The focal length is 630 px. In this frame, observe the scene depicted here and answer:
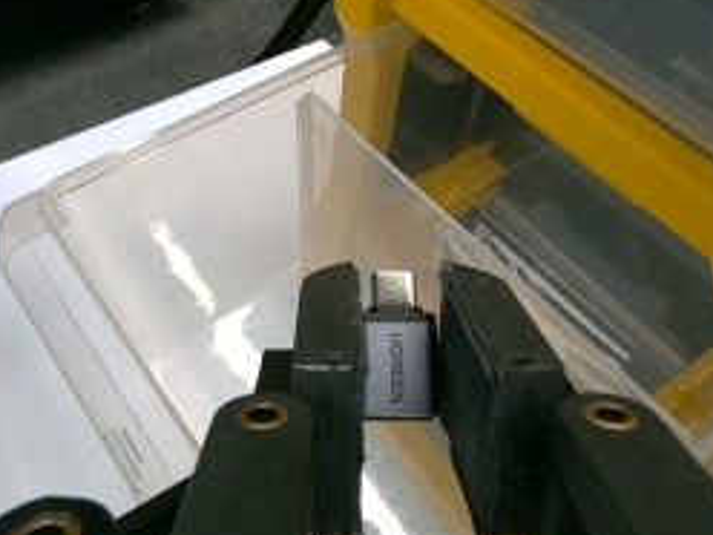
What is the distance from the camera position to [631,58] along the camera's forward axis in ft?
0.399

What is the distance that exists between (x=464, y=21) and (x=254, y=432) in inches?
4.37

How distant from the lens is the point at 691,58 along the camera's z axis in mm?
113

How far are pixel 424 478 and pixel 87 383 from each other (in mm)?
205

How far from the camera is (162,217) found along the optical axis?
15.4 centimetres

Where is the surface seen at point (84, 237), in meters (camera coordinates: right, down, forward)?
(-0.062, -0.007, 0.141)

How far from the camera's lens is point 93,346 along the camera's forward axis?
10.9cm

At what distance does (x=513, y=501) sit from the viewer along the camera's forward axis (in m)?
0.078

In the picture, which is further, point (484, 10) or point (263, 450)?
point (484, 10)

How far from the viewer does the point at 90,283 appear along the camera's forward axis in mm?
113

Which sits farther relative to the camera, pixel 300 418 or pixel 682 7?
pixel 682 7

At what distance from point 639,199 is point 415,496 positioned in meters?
0.204

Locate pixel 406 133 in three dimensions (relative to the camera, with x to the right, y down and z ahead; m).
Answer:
(0.016, -0.042, 0.200)

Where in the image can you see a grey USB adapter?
(395, 358)

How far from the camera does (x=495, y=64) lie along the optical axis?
140 millimetres

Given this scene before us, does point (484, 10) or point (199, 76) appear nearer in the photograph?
point (484, 10)

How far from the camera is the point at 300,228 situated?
196 millimetres

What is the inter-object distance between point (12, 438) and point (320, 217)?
0.206 meters
